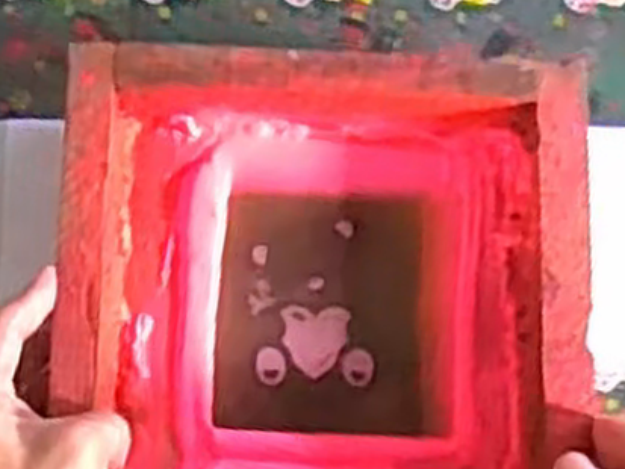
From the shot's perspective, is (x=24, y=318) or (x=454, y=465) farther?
(x=454, y=465)

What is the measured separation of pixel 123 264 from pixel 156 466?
98mm

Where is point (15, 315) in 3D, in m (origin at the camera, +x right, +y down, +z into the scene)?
(-0.126, 0.034, 0.497)

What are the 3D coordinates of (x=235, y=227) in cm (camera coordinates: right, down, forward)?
(-3.8, -0.3, 57.8)

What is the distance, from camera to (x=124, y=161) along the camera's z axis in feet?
1.866

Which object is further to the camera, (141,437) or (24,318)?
(141,437)

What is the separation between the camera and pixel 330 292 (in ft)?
1.892

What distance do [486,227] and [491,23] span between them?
4.85 inches

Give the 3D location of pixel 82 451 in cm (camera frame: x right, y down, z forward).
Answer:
(-9.2, 8.7, 46.5)

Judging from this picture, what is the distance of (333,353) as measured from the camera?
571 mm

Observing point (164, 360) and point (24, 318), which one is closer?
point (24, 318)

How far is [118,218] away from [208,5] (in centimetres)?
13.9

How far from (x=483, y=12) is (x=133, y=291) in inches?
9.42

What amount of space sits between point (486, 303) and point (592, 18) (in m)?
0.174

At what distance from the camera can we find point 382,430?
56.3 centimetres

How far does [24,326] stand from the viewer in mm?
501

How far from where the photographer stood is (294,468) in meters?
0.546

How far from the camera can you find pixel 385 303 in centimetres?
57.6

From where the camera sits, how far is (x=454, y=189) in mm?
587

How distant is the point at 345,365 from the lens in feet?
1.869

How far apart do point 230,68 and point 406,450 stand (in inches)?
7.66
